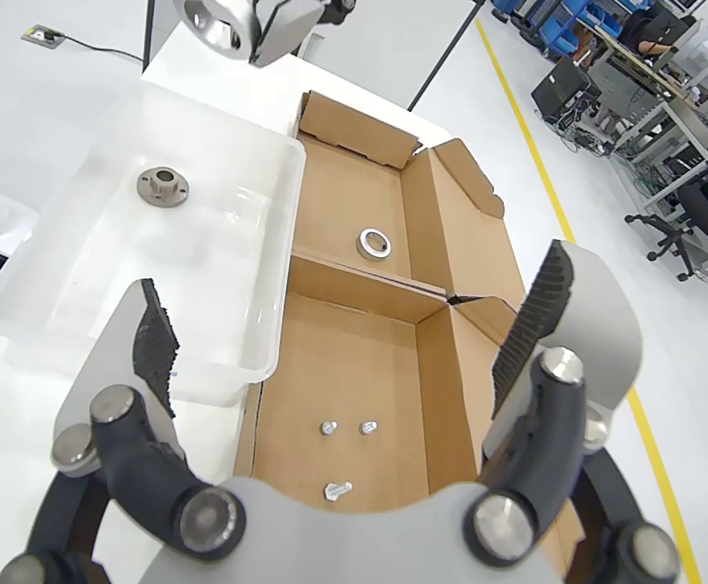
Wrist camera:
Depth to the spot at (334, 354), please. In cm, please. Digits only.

45.2

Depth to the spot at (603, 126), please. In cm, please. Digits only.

392.1

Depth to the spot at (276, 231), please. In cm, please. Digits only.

42.7

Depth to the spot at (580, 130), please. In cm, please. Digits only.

359.7

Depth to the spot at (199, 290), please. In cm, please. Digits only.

41.7

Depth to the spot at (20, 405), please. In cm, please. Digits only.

30.6

